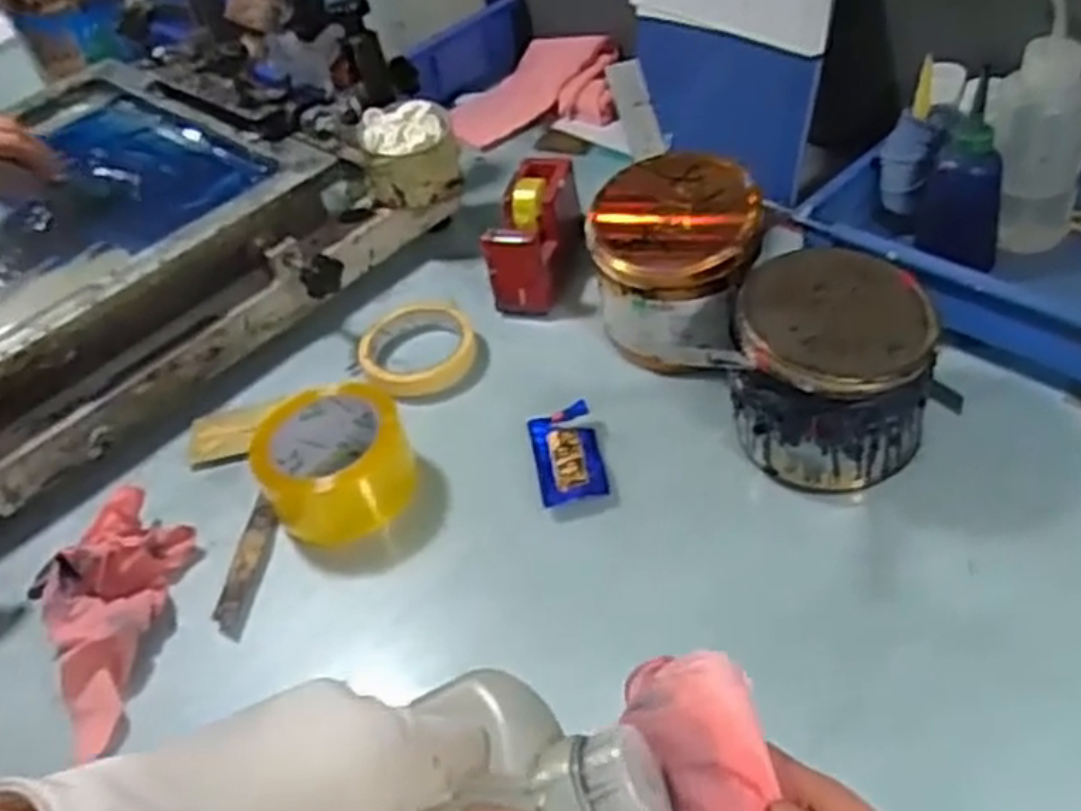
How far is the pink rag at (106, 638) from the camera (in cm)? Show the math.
Opposite edges: (182, 525), (76, 763)
Real span ≈ 17.1 cm
Apparent span = √((182 − 76)² + (763 − 525)²) = 261 px
Focal length ≈ 1010 px
Distance = focal length × real span / apparent span = 1010 × 17.1 / 261 = 66.2 cm
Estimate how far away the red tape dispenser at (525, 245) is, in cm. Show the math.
Opposite edges: (569, 157), (499, 310)
Real span ≈ 14.7 cm
Apparent span = √((569 − 499)² + (310 − 157)²) = 168 px
Distance = focal length × real span / apparent span = 1010 × 14.7 / 168 = 88.4 cm
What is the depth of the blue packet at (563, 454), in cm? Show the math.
Opposite edges: (556, 411), (578, 502)
Real span ≈ 6.9 cm
Apparent span = √((578 − 556)² + (502 − 411)²) = 94 px
Distance = focal length × real span / apparent span = 1010 × 6.9 / 94 = 74.1 cm
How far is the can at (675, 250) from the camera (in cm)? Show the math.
Opposite edges: (674, 150), (674, 375)
Real span ≈ 17.6 cm
Apparent span = 375 − 150 = 225 px
Distance = focal length × real span / apparent span = 1010 × 17.6 / 225 = 79.0 cm
